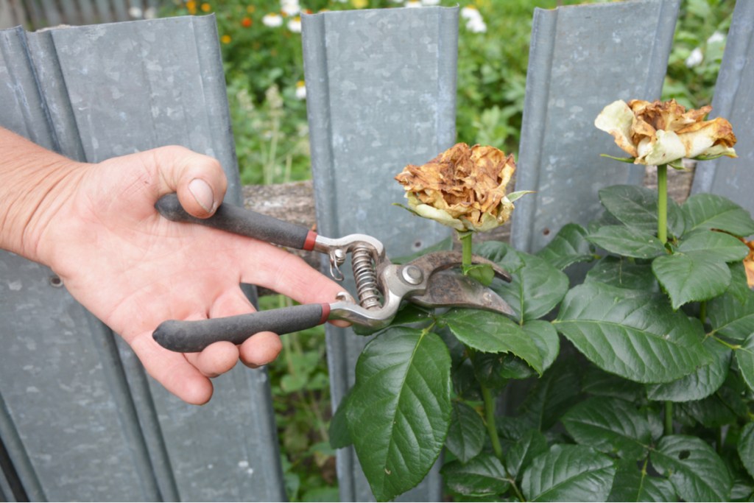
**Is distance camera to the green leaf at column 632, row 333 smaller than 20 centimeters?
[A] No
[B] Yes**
[A] No

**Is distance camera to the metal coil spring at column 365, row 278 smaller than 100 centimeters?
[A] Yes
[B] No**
[A] Yes

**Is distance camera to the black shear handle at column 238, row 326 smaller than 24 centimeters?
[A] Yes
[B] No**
[B] No

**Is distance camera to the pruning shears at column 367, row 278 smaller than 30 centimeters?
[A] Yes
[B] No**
[B] No

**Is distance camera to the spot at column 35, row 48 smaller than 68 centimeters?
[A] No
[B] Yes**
[B] Yes

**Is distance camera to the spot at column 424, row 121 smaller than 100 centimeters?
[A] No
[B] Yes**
[B] Yes

